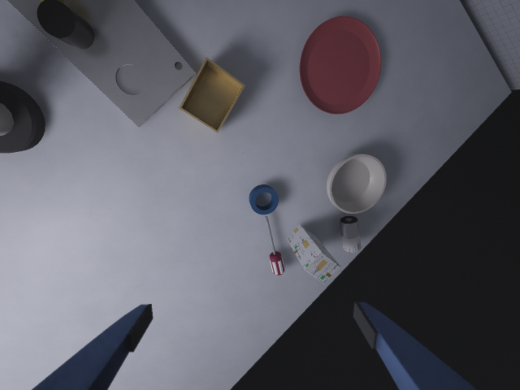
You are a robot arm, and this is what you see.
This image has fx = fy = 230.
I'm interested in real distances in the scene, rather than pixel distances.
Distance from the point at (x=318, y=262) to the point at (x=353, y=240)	11.8 cm
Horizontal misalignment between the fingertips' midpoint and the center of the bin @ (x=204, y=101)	12.0 cm
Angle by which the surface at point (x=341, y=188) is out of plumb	90°
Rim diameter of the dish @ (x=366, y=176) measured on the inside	9.7 cm
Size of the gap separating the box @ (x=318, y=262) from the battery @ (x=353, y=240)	4.6 cm
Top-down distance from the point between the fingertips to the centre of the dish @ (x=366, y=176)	21.8 cm
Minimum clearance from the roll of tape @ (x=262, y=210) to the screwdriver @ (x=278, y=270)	0.7 cm
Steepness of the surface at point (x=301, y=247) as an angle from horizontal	90°
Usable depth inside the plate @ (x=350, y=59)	0.7 cm
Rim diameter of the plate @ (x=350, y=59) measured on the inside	13.1 cm
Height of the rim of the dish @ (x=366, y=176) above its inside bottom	2.7 cm
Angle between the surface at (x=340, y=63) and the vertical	90°
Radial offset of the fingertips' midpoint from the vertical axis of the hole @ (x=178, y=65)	17.1 cm
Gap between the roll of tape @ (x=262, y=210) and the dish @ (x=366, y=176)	8.6 cm
